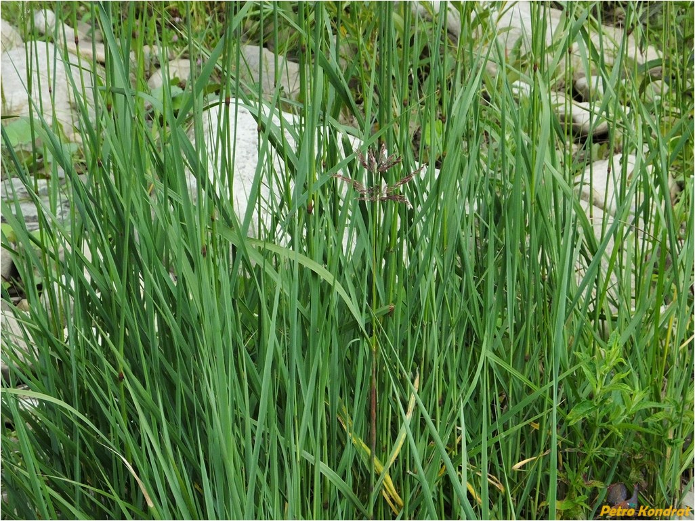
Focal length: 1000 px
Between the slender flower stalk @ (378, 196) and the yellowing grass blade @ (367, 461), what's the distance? 0.41 m
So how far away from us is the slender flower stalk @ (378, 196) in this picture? 1.22 m
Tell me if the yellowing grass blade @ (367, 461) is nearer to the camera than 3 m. yes
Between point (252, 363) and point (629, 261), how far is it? 0.74 m
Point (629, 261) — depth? 1.73 m
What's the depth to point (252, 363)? 1.35 m
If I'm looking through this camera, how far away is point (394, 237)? 1.36 m
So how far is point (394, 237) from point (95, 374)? 0.48 m
